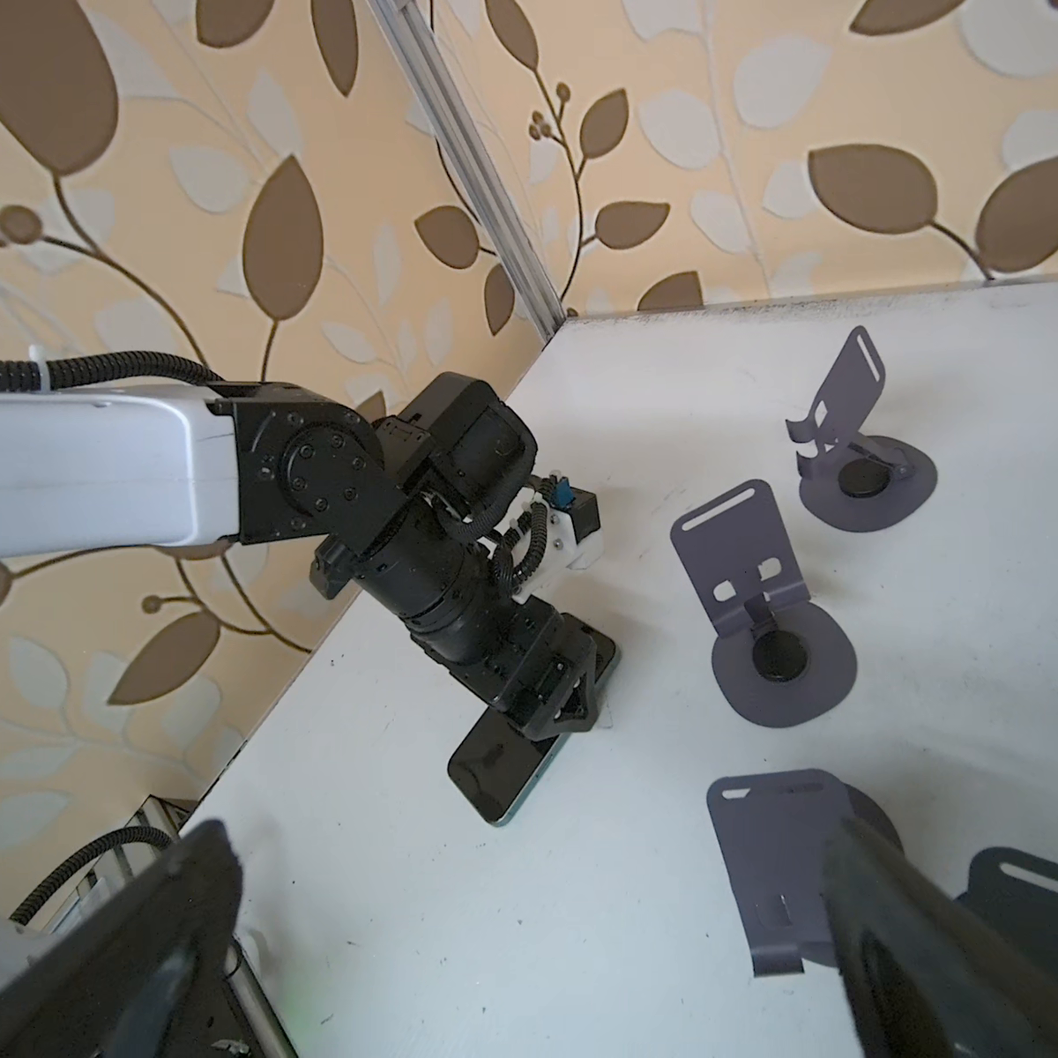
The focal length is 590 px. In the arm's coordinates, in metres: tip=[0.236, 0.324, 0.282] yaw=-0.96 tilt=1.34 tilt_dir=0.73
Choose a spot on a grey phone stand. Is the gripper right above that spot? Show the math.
Grey phone stand: at (771, 861)
Where the gripper would land: below the image
Offset right in the image: about 0.013 m
Offset up in the image: about 0.062 m
Image right, in the arm's axes = (cos(yaw), sin(yaw)) = (cos(-0.96), sin(-0.96)) = (0.574, -0.819)
Image up, in the arm's axes = (-sin(yaw), cos(yaw)) = (0.819, 0.574)
Move = offset right * image right + offset up * image up = 0.013 * (0.574, -0.819) + 0.062 * (0.819, 0.574) = (0.058, 0.025) m
Target = tip + move = (0.236, 0.324) + (0.058, 0.025) = (0.294, 0.349) m
Distance to move = sqrt(0.058^2 + 0.025^2) = 0.063 m
Lined up (within 0.02 m)? 0.063 >= 0.02, so no
